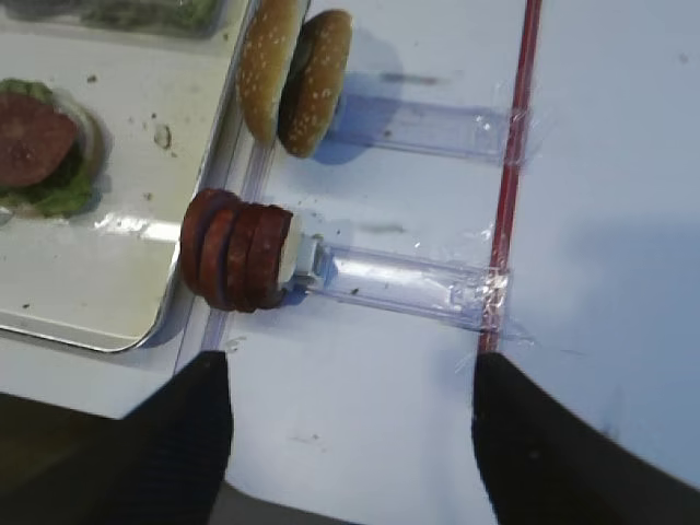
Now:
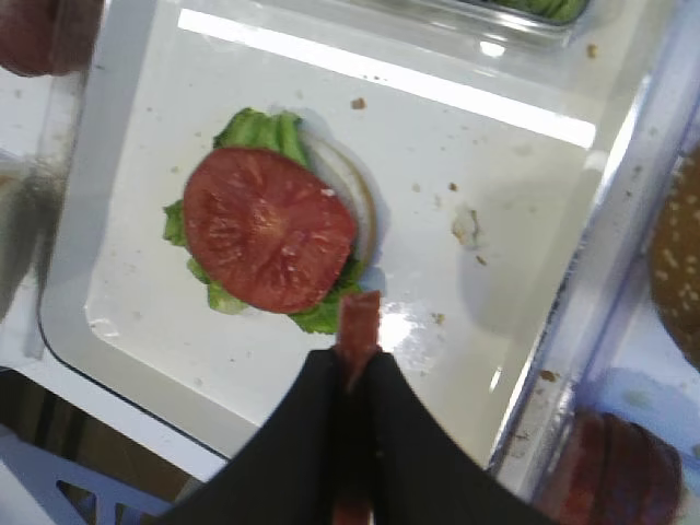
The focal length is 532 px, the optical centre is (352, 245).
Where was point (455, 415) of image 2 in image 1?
[163, 260]
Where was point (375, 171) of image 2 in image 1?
[103, 115]
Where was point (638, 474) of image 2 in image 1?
[239, 206]
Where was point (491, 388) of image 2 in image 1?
hidden
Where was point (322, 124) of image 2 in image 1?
[67, 94]
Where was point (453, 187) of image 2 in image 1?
[154, 116]
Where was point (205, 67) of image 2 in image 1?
out of view
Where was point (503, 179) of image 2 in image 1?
[183, 107]
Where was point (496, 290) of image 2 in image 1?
[184, 172]
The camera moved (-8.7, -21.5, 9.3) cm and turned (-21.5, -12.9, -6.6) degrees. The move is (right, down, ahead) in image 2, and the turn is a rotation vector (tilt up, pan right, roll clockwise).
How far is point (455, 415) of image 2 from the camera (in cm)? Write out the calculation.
Same point in image 1: (163, 260)
Lens distortion: small
Corrected for the turn = (163, 260) rotated by (21.5, 12.9, 6.6) degrees = (294, 41)
Parallax in y = 41 - 415 = -374 px
Pixels from centre = 41 - 245 = -204 px
Depth = (focal length * move down - pixels from centre * move ahead) / parallax = (532 * (-21.5) - (-204) * 9.3) / (-374) = (-11438 - (-1897.2)) / (-374) = -9540.8 / (-374) = 25.5 cm
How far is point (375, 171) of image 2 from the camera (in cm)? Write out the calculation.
Same point in image 1: (103, 115)
Lens distortion: small
Corrected for the turn = (103, 115) rotated by (21.5, 12.9, 6.6) degrees = (236, -135)
Parallax in y = -135 - 171 = -306 px
Pixels from centre = -135 - 245 = -380 px
Depth = (focal length * move down - pixels from centre * move ahead) / parallax = (532 * (-21.5) - (-380) * 9.3) / (-306) = (-11438 - (-3534)) / (-306) = -7904 / (-306) = 25.8 cm
